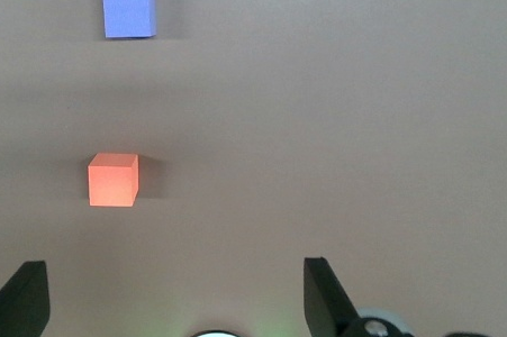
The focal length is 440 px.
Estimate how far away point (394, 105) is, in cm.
64.3
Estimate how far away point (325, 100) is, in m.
0.64
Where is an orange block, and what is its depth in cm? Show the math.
Pixel: (114, 174)
Edge pixels: (112, 153), (112, 206)
Span in pixels = 206 - 153 = 53 px
Real span ≈ 7.9 cm
Depth = focal length × real span / span in pixels = 440 × 7.9 / 53 = 65.6 cm
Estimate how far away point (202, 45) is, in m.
0.63
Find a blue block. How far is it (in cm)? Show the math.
Pixel: (128, 10)
Edge pixels: (103, 14), (154, 14)
Span in pixels = 154 - 103 = 51 px
Real span ≈ 6.6 cm
Depth = focal length × real span / span in pixels = 440 × 6.6 / 51 = 56.9 cm
